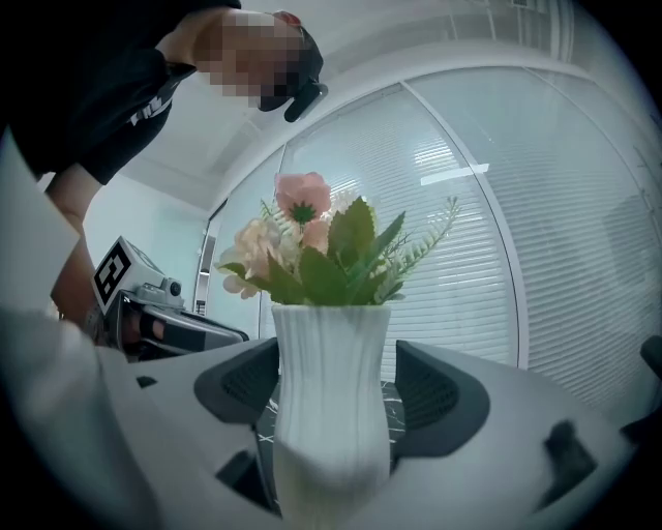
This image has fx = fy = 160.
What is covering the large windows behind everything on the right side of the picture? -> Those are horizontal slatted blinds.
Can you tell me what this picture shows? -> A fisheye view shows a white ribbed vase of pink and cream flowers with green leaves between two dark gripper jaws, while a person in a dark shirt and cap leans in at the left holding a device with a black-and-white marker, in front of glass panels with blinds.
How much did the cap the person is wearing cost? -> I can't tell what the cap cost from a photo.
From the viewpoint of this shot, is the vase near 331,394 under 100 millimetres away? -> Yes
